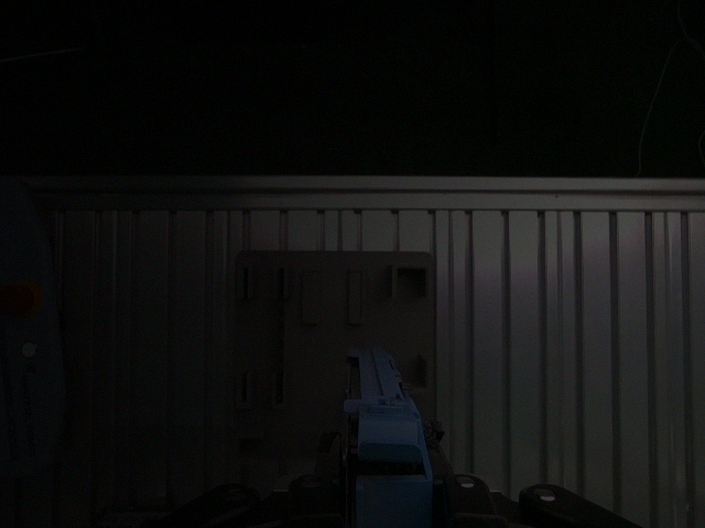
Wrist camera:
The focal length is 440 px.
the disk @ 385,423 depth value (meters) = 0.13
